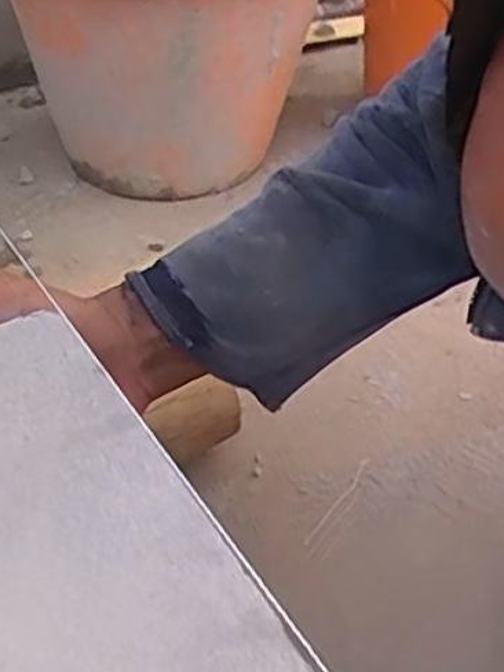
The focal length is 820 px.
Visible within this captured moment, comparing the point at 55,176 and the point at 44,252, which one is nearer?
the point at 44,252

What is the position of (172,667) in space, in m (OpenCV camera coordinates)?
(-0.025, 0.105, 0.249)

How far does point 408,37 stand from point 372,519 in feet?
1.747

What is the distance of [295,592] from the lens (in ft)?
1.675

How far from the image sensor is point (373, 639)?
1.613 ft

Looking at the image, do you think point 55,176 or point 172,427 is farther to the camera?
point 55,176

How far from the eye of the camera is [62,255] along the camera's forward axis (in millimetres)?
759

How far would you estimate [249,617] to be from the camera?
0.265 meters

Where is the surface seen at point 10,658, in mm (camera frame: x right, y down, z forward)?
(-76, 102, 244)

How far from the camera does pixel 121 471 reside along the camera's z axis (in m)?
0.309

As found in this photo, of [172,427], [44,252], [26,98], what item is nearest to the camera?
[172,427]

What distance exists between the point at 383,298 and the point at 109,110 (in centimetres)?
40.0

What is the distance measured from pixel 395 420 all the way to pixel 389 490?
73mm

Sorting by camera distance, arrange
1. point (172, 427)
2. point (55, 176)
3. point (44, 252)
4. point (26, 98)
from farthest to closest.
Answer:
point (26, 98)
point (55, 176)
point (44, 252)
point (172, 427)

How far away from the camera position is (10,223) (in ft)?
2.594

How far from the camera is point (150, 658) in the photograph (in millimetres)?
251

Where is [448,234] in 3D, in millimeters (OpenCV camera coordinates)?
(100, -50, 455)

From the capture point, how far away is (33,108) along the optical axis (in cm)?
97.8

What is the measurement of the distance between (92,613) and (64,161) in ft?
2.313

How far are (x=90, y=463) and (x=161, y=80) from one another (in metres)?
0.507

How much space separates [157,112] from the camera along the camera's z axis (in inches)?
30.17

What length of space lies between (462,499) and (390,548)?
6.9cm

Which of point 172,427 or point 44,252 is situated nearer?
point 172,427
